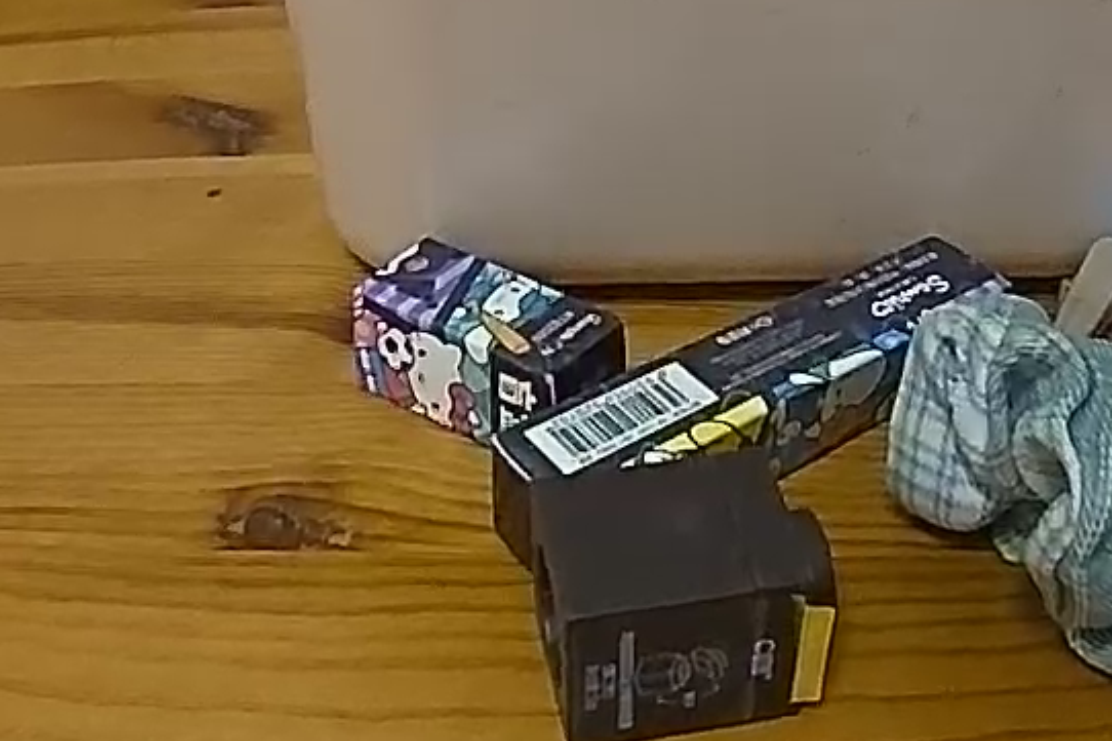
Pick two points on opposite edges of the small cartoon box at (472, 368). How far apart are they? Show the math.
Physical size ≈ 3.4 cm
Edge pixels: (449, 429), (512, 269)
Apparent size = sqrt((512 - 449)^2 + (429 - 269)^2) = 172 px
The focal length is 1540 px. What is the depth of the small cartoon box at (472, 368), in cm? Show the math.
Distance from the camera = focal length * physical size / apparent size = 1540 * 3.4 / 172 = 30.4 cm
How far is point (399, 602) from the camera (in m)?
0.269
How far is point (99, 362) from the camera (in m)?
0.320
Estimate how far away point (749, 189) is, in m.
0.312
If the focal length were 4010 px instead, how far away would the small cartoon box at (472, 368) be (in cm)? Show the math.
Distance from the camera = focal length * physical size / apparent size = 4010 * 3.4 / 172 = 79.3 cm
